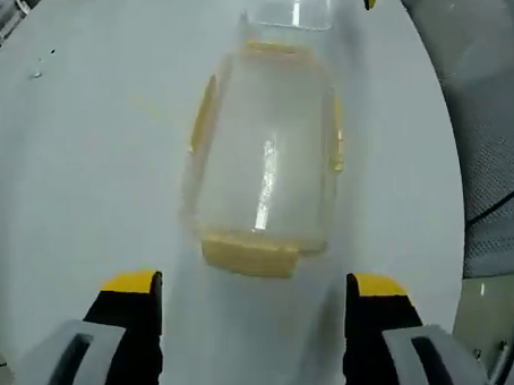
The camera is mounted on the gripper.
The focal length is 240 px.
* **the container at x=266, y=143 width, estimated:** 119 mm
